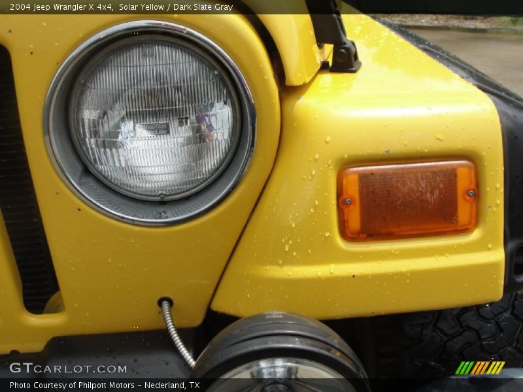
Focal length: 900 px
is the camera less than 400 mm away from the surface at x=21, y=42
Yes or no?
Answer:
no
Please tell me the depth of the braided metal wire conduit as seen from the camera. (Unit: mm) Tell me briefly.
Answer:
Approximately 949 mm.
How far from the camera would you say the orange marker light lens at x=407, y=200 is in mm? Use a full sentence.
Answer:
The orange marker light lens at x=407, y=200 sits about 925 mm away.
Tell me the distance from the camera to the surface at x=269, y=326. (Unit: mm) Tell me briefly.
Answer:
About 862 mm from the camera.
